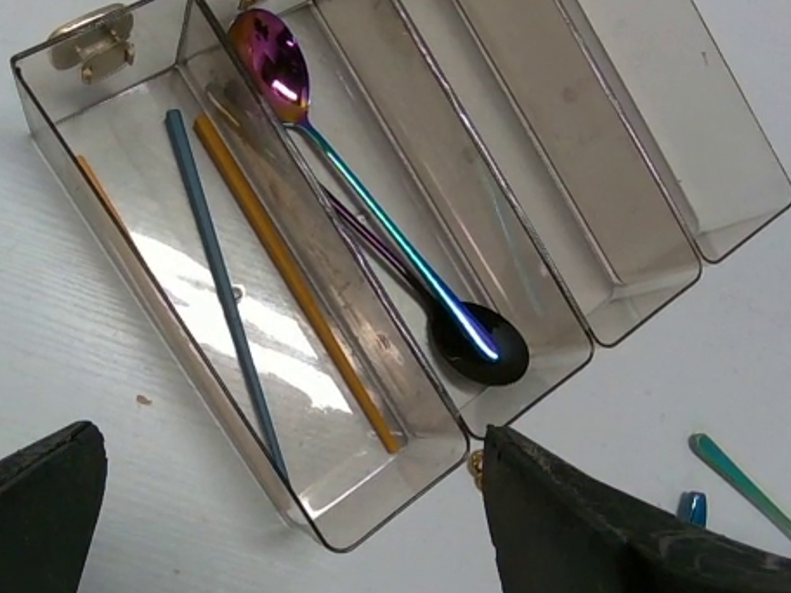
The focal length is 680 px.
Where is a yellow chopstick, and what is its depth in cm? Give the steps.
Pixel: (217, 149)
Edge pixels: (198, 116), (397, 450)
Span in the image = √((397 - 198)² + (450 - 116)²) = 389 px
Physical span ≈ 19.1 cm
Depth = focal length · physical span / span in the image = 680 · 19.1 / 389 = 33.4 cm
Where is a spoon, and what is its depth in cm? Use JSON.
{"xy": [268, 49], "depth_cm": 31.5}
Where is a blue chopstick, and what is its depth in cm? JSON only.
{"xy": [176, 127], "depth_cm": 32.1}
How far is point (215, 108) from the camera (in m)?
0.33
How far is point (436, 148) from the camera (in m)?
0.35
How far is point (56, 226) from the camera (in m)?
0.31
